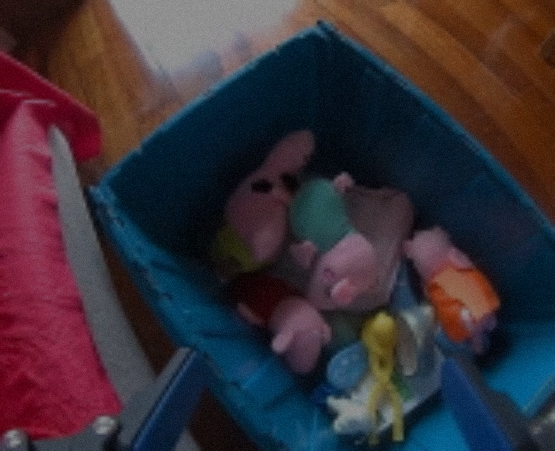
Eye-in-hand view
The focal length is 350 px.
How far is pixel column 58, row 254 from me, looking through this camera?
~0.329 metres.
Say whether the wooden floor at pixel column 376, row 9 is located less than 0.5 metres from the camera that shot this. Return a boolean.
False
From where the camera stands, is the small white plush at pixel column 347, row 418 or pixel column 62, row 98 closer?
The small white plush at pixel column 347, row 418.
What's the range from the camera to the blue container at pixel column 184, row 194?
~0.531 metres.
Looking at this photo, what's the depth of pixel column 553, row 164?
~0.644 metres.
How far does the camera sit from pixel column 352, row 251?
~0.468 metres.
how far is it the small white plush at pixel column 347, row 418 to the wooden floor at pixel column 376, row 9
~1.038 metres.
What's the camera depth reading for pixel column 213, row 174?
~0.541 metres.
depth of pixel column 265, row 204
~0.511 metres.
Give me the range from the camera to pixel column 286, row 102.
~0.522 metres.
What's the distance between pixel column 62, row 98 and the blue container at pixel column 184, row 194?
~0.379 metres.
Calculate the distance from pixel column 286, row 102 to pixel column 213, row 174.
~0.161 metres.
